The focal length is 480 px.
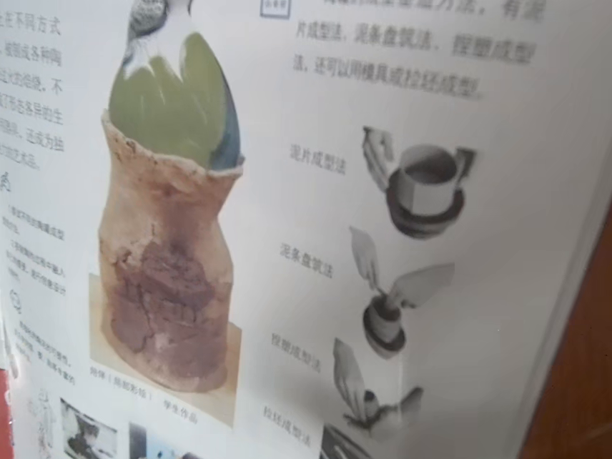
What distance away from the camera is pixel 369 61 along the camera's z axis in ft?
0.289

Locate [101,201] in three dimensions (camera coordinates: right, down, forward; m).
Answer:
(-0.056, -0.007, 0.135)

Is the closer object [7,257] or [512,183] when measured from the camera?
[512,183]

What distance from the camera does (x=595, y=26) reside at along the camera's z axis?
0.071 metres

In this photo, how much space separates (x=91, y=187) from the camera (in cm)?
13.6

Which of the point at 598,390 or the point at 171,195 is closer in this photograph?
the point at 598,390

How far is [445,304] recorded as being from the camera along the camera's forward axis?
0.089 m

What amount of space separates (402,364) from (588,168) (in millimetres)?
47

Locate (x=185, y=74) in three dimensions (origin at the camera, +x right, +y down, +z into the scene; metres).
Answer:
(-0.027, -0.032, 0.111)

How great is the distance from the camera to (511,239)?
0.266 ft

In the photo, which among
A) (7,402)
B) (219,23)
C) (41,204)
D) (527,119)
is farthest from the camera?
(7,402)

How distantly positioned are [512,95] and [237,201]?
6.0 centimetres

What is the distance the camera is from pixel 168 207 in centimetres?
12.1

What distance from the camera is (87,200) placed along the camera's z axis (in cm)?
13.8

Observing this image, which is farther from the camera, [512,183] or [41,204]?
[41,204]

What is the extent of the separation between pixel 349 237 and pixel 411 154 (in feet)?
0.064

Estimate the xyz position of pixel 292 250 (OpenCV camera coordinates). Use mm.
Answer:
(-3, 4, 104)

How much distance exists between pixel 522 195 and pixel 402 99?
1.01 inches

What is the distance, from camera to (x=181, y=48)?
0.110 metres

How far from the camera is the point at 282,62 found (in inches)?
3.83

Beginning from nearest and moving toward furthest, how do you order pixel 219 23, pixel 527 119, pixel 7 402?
pixel 527 119 → pixel 219 23 → pixel 7 402

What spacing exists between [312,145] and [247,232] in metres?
0.025
